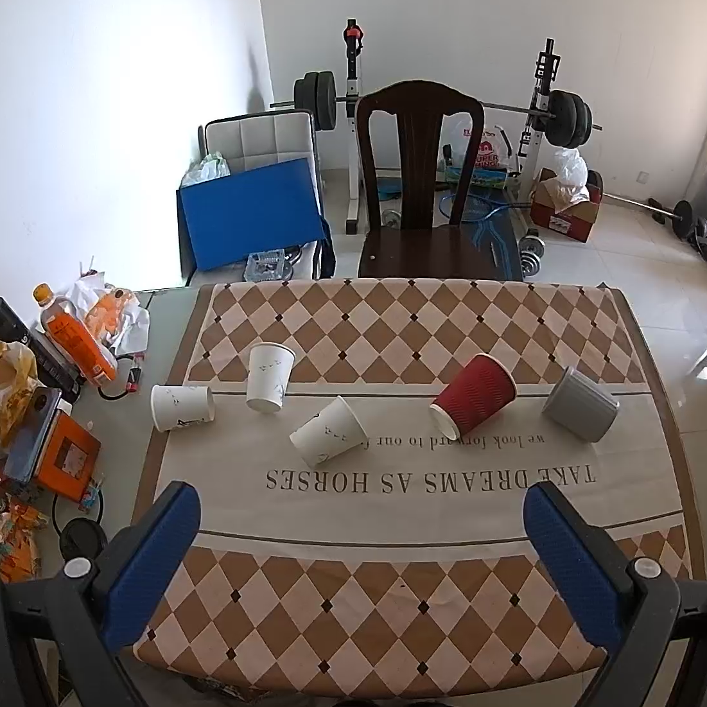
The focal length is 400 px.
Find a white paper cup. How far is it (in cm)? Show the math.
Position in the image: (272, 360)
Endpoints: (259, 411), (275, 343)
Size in the image = √((275 − 259)² + (411 − 343)²) = 70 px
Real size ≈ 10.5 cm
Distance from the camera = focal length × real size / size in the image = 400 × 10.5 / 70 = 60.0 cm
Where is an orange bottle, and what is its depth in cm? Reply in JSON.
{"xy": [97, 363], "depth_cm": 60.0}
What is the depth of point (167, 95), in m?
0.896
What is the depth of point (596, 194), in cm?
186.7
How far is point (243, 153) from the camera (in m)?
1.238
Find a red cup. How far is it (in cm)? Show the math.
Position in the image: (483, 386)
Endpoints: (456, 376), (487, 418)
Size in the image = √((487 − 456)² + (418 − 376)²) = 52 px
Real size ≈ 7.4 cm
Distance from the camera = focal length × real size / size in the image = 400 × 7.4 / 52 = 56.9 cm
